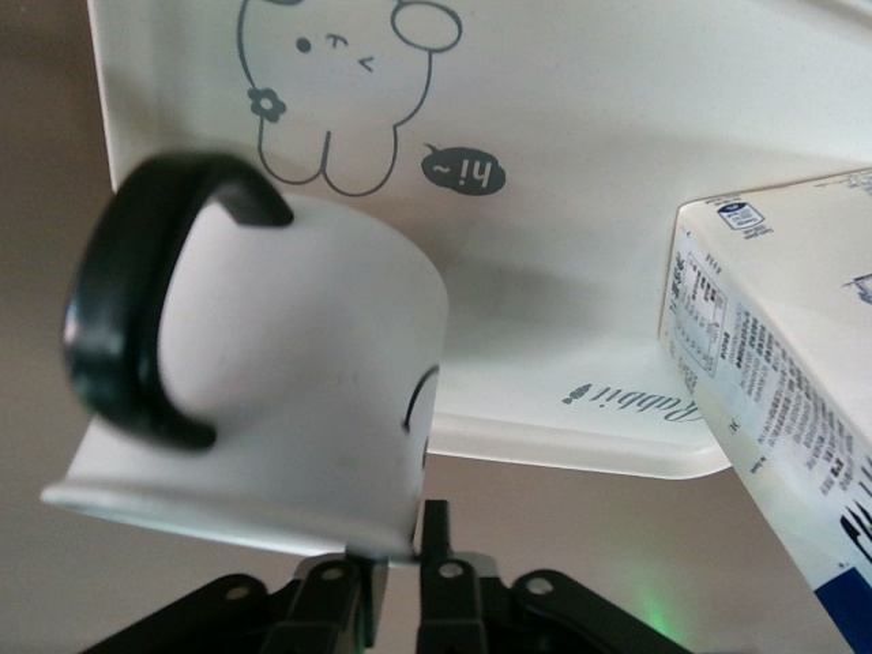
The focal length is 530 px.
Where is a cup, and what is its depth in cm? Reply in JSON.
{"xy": [307, 375], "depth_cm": 11.5}
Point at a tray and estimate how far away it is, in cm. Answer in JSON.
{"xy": [612, 123], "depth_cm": 16.3}
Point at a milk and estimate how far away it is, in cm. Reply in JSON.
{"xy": [777, 394], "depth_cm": 15.1}
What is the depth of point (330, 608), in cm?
10.4
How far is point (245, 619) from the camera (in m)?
0.10
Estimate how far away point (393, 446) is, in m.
0.13
